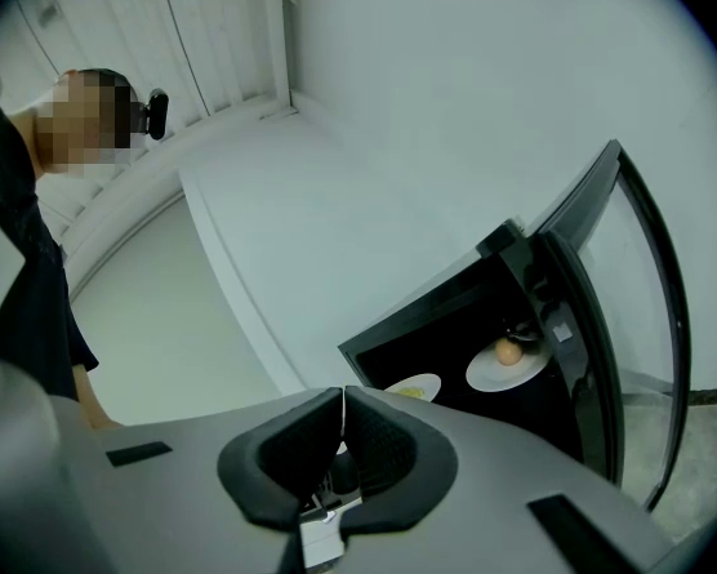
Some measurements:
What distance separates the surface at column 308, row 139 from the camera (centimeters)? 112.1 centimeters
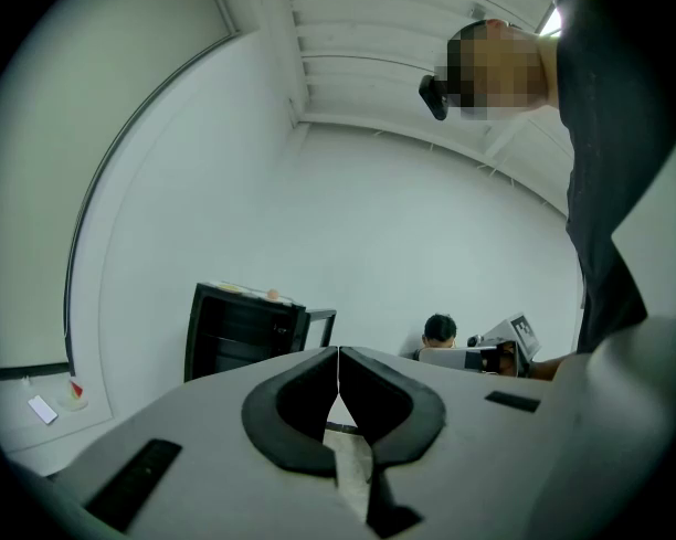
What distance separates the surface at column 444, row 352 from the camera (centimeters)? 16.1 centimeters
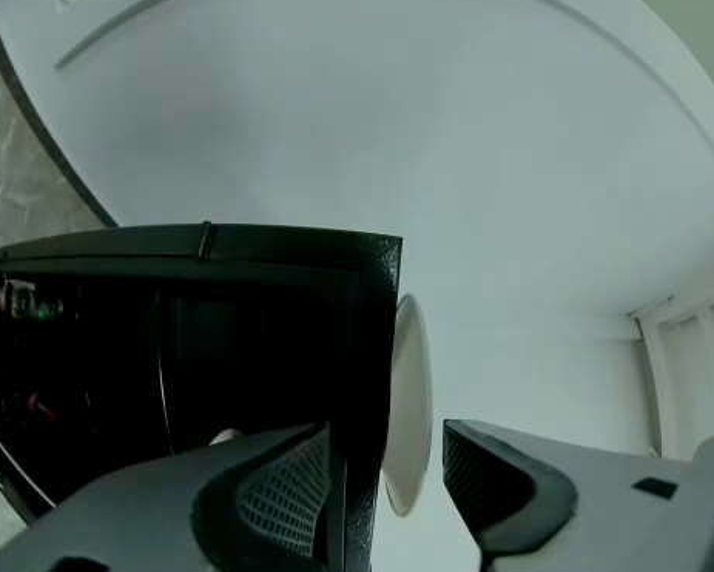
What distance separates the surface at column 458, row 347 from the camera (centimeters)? 84.3 centimeters
